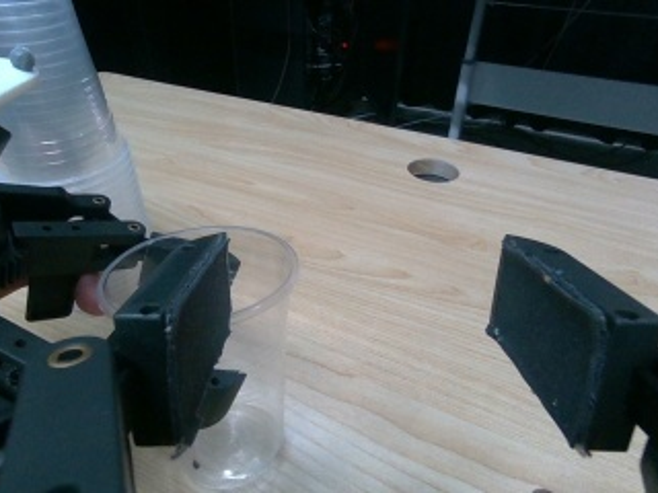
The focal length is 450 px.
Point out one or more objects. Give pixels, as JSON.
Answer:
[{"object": "cup", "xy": [258, 309]}]

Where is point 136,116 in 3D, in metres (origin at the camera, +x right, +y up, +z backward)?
(-0.234, 0.159, -0.535)

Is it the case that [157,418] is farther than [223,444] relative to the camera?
No

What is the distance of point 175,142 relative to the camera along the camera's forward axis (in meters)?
0.477

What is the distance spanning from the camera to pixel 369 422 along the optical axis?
0.221 metres

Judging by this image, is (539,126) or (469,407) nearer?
(469,407)

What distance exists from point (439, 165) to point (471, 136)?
164.2 cm

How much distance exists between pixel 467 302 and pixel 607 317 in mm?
230

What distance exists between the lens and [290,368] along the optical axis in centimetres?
24.4

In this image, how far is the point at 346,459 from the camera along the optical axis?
0.205 metres

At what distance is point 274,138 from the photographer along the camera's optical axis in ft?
1.611

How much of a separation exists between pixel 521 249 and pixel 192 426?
0.239 feet

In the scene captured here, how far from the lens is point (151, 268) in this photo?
7.14 inches

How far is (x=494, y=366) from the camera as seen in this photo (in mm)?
250

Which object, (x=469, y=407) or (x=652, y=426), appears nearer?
(x=652, y=426)

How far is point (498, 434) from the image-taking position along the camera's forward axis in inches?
8.56

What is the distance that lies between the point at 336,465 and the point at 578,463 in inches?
4.40

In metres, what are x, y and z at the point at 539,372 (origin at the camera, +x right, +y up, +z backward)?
(0.040, -0.024, -0.085)
